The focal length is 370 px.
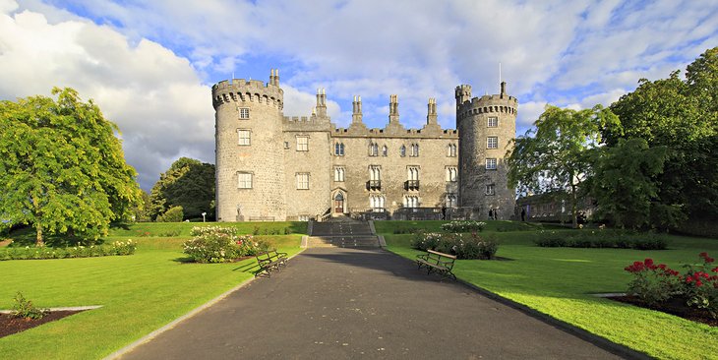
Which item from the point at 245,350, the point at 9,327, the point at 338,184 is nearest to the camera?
the point at 245,350

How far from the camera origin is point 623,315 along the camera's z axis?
7.70 metres

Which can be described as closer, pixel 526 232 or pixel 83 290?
pixel 83 290

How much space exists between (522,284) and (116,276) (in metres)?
14.6

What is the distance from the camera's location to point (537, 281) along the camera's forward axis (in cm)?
1176

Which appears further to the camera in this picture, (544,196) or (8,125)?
(544,196)

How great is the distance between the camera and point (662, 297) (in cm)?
839

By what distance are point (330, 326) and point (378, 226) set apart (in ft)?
93.8

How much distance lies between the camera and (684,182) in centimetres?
3059

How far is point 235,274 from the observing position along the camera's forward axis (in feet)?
45.9

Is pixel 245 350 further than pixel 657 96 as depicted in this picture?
No

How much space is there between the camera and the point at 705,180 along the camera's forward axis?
30531 mm

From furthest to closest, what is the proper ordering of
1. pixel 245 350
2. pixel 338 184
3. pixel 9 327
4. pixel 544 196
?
pixel 338 184 > pixel 544 196 > pixel 9 327 > pixel 245 350

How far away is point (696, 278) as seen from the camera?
7875 millimetres

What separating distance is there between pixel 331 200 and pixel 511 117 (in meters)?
25.4

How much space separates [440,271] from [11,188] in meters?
30.1

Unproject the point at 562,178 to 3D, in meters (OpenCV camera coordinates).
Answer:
(20.48, -0.15, 37.50)

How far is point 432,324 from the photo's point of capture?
7609 mm

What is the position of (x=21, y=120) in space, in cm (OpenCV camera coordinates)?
(-2531, -446, 2786)

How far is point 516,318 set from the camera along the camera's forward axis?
796 centimetres

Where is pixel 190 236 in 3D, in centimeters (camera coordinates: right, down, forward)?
(-1466, 491, 3231)

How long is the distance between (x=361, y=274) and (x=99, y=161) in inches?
1075

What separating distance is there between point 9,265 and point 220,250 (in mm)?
11928
